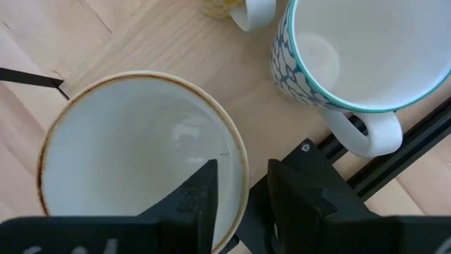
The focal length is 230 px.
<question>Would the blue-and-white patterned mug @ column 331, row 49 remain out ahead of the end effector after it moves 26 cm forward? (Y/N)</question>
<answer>N.</answer>
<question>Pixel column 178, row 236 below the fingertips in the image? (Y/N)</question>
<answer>Y.</answer>
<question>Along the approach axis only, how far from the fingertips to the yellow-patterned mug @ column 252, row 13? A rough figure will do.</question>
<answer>4 cm.</answer>
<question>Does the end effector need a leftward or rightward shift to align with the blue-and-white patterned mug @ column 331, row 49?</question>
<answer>Right.</answer>
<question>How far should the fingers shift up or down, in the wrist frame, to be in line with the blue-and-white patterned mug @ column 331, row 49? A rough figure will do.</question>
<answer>Up 5 cm.</answer>
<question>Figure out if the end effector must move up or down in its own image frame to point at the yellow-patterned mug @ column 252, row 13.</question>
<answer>Up.</answer>
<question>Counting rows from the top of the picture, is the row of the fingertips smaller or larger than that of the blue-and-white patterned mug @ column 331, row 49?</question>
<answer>Larger.</answer>
